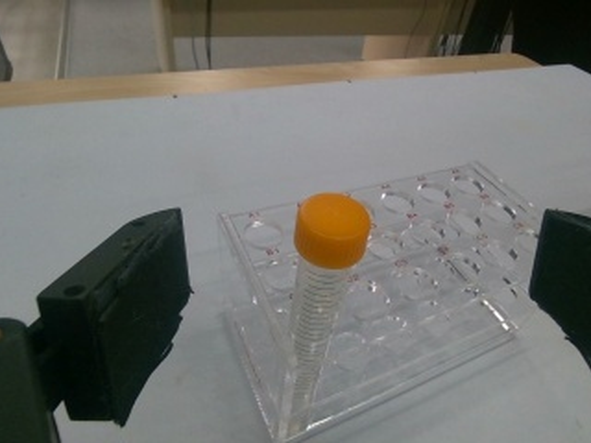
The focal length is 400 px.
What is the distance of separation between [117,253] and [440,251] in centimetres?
14.2

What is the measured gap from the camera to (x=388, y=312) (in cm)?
15.0

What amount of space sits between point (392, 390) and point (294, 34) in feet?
5.28

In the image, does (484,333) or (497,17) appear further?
(497,17)

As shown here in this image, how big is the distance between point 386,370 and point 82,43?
2.64 meters

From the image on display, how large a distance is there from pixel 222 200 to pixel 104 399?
0.777 feet

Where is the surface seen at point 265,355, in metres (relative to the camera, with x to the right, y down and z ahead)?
(-0.014, 0.061, 0.185)

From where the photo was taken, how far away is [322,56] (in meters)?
2.34

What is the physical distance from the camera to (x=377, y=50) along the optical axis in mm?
2138

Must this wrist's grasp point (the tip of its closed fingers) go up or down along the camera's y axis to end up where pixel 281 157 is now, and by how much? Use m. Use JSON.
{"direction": "up", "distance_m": 0.056}

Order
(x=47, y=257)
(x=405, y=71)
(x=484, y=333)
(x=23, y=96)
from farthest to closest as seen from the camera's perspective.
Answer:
1. (x=405, y=71)
2. (x=23, y=96)
3. (x=47, y=257)
4. (x=484, y=333)

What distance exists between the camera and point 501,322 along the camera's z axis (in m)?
0.23

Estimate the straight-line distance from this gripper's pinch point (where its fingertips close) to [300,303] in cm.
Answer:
3.4

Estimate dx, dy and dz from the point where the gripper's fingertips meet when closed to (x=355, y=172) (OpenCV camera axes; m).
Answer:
(0.035, -0.043, 0.227)

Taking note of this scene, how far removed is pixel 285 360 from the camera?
0.13m

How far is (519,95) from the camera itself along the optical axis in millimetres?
494

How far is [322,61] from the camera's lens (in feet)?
7.47

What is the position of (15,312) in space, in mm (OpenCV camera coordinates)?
(-147, 48, 218)

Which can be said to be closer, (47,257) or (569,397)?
(569,397)

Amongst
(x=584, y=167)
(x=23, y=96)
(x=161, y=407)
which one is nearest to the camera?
(x=161, y=407)

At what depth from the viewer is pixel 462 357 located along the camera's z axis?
0.22m

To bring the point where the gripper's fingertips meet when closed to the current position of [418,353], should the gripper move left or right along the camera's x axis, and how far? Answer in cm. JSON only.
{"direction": "right", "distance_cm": 4.3}

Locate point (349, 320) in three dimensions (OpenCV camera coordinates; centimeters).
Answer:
(2.0, 3.6, 14.4)

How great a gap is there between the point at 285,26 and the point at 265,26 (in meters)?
0.08

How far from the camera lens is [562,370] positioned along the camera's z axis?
0.21 meters

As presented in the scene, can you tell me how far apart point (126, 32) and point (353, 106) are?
8.189 ft

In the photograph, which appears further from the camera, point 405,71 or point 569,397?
point 405,71
